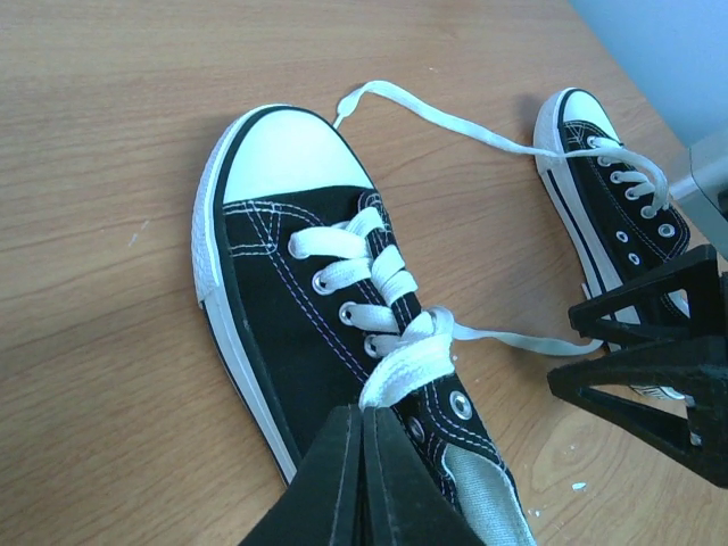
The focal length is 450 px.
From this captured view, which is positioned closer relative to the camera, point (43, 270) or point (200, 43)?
point (43, 270)

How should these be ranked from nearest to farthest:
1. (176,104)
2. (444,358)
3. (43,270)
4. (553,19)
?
1. (444,358)
2. (43,270)
3. (176,104)
4. (553,19)

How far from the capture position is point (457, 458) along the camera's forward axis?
0.483 feet

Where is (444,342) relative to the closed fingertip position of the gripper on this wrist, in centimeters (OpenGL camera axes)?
(2.6, 1.3, -4.4)

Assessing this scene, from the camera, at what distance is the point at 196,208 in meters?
0.183

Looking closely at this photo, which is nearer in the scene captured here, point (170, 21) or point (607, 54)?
point (170, 21)

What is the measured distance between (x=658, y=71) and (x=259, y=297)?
2.217ft

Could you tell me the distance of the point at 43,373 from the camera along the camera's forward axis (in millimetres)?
150

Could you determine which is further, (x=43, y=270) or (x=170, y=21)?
(x=170, y=21)

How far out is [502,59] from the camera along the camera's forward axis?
1.372 feet

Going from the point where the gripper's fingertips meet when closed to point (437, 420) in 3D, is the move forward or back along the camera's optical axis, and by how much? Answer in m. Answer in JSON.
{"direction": "forward", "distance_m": 0.046}

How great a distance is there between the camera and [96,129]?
199 millimetres

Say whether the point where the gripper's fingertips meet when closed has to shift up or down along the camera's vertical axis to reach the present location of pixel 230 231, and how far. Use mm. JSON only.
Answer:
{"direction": "up", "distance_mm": 51}

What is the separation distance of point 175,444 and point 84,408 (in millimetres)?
33

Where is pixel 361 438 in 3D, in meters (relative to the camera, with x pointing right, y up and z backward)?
(0.000, -0.030, -0.081)

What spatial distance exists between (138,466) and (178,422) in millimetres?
19

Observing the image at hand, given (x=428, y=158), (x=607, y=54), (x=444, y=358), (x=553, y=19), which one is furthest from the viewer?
(x=607, y=54)

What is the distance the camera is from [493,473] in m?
0.146

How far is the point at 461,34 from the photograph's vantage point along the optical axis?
40.2 cm

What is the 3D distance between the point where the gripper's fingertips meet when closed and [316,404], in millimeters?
66

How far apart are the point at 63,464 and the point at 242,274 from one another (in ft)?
0.277

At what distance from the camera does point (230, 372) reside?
6.65 inches

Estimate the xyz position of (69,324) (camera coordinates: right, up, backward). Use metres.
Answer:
(-0.105, -0.018, -0.160)

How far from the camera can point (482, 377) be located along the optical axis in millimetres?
237

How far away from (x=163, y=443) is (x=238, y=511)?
0.036 meters

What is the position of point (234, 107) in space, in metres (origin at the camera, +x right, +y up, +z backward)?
(-0.068, 0.091, -0.242)

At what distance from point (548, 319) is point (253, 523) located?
210mm
